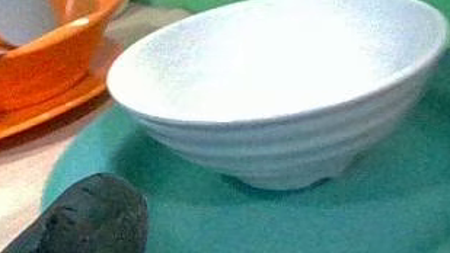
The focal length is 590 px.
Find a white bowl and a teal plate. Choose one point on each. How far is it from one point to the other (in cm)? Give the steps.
White bowl: at (277, 79), depth ~ 32.5 cm
Teal plate: at (414, 204), depth ~ 23.8 cm
Gap in the image plane ~ 8.5 cm
Depth gap = 32.5 - 23.8 = 8.7 cm
Total distance = sqrt(gap in the image plane**2 + depth gap**2) = sqrt(8.5**2 + 8.7**2) = 12.2 cm
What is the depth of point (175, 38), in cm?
31.0
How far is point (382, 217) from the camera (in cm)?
23.4
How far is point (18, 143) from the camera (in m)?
0.360
